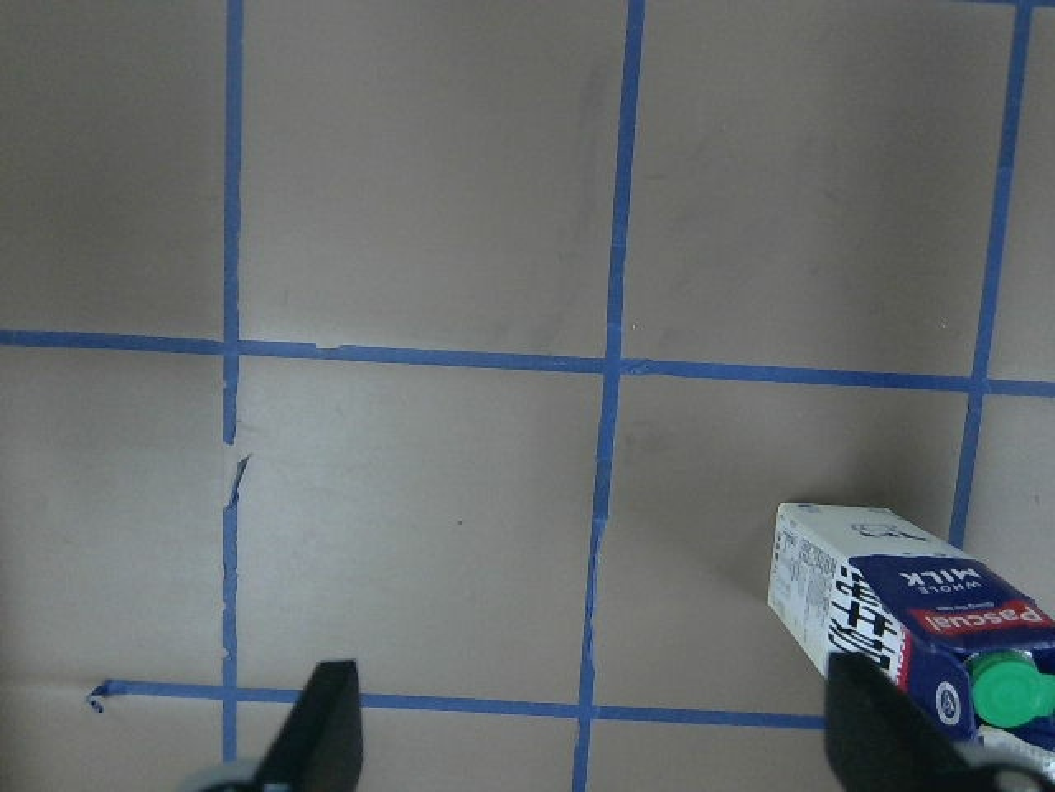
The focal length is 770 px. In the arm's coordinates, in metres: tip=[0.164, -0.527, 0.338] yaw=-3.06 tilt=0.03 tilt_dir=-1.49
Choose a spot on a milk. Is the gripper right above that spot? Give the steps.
Milk: pixel (907, 619)
Where the gripper would land: (551, 443)
Error right in the picture ≈ 0.156 m
Error up in the picture ≈ -0.062 m
Picture right, in the arm's axes = (cos(yaw), sin(yaw)) = (cos(-3.06), sin(-3.06)) = (-0.997, -0.082)
Picture up, in the arm's axes = (-sin(yaw), cos(yaw)) = (0.082, -0.997)
Move = error right · picture right + error up · picture up = 0.156 · (-0.997, -0.082) + (-0.062) · (0.082, -0.997) = (-0.161, 0.049) m
New position = tip + move = (0.164, -0.527) + (-0.161, 0.049) = (0.003, -0.478) m
Distance to move = √((-0.161)² + 0.049²) = 0.168 m
Lined up (within 0.02 m)? 0.168 ≥ 0.02, so no
